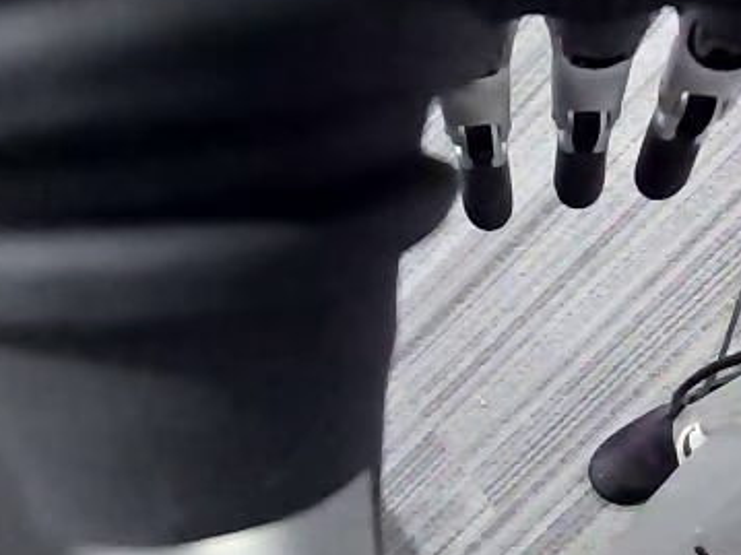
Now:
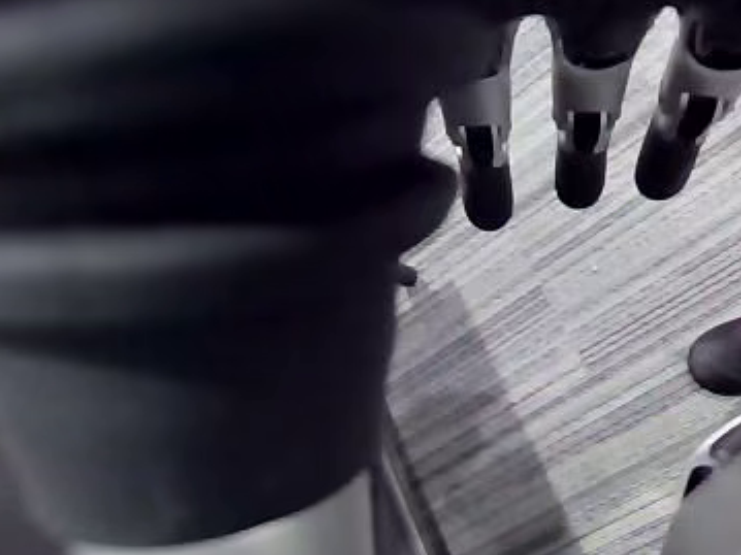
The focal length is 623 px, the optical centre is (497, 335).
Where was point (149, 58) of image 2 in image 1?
on the gripper
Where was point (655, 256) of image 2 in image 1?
[537, 381]
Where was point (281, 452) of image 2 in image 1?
on the gripper
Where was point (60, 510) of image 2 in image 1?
on the gripper
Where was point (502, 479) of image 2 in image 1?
out of view
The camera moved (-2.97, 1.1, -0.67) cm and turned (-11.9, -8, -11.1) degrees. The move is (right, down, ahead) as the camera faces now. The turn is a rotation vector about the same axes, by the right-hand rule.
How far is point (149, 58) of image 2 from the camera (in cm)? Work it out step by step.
In image 1: it moves with the camera, so can't triangulate
Estimated depth ≈ 4.3 cm
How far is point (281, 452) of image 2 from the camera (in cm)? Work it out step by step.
In image 1: it moves with the camera, so can't triangulate
Estimated depth ≈ 6.3 cm
